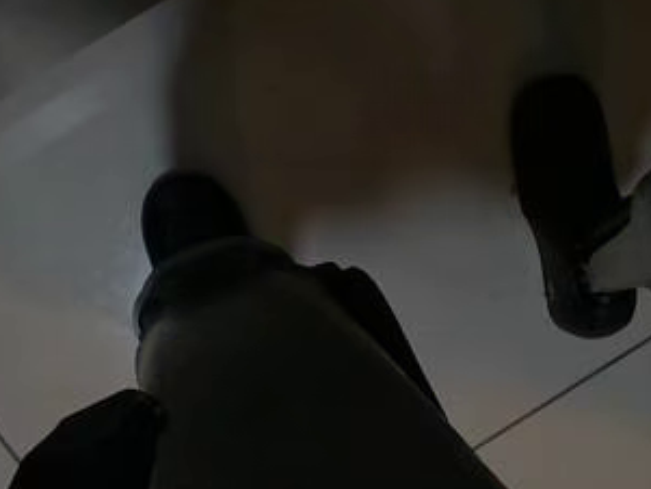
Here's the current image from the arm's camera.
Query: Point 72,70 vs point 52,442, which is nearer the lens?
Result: point 52,442
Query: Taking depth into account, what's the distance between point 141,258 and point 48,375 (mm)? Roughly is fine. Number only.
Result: 103
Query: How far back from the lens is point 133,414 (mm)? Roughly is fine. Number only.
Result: 107
